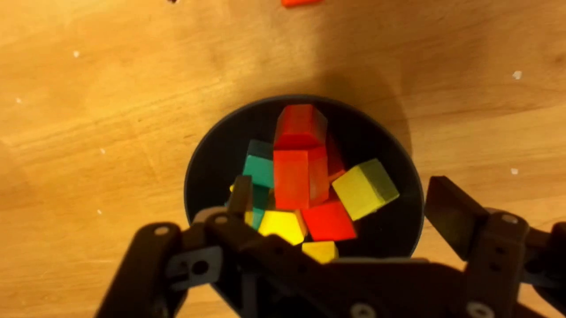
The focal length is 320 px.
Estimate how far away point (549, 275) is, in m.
0.113
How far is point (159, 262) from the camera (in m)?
0.091
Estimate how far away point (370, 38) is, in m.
0.238
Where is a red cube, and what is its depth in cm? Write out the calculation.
Position in the image: (327, 219)
Edge pixels: (310, 233), (347, 212)
Size in the image = sqrt((347 - 310)^2 + (233 - 212)^2) = 43 px
Actual size ≈ 3.6 cm
Distance from the camera = focal length * actual size / size in the image = 320 * 3.6 / 43 = 26.8 cm
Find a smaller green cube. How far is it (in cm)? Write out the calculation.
Position in the image: (258, 166)
Edge pixels: (257, 185), (266, 142)
Size in the image = sqrt((266 - 257)^2 + (185 - 142)^2) = 44 px
Actual size ≈ 3.6 cm
Distance from the camera = focal length * actual size / size in the image = 320 * 3.6 / 44 = 26.2 cm
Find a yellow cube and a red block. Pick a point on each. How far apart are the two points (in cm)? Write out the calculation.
Yellow cube: pixel (364, 187), depth ≈ 23.7 cm
Red block: pixel (299, 164), depth ≈ 21.1 cm
Offset across the image ≈ 5.2 cm
Depth offset = 23.7 - 21.1 = 2.6 cm
Total distance = sqrt(offset across the image^2 + depth offset^2) = sqrt(5.2^2 + 2.6^2) = 5.8 cm
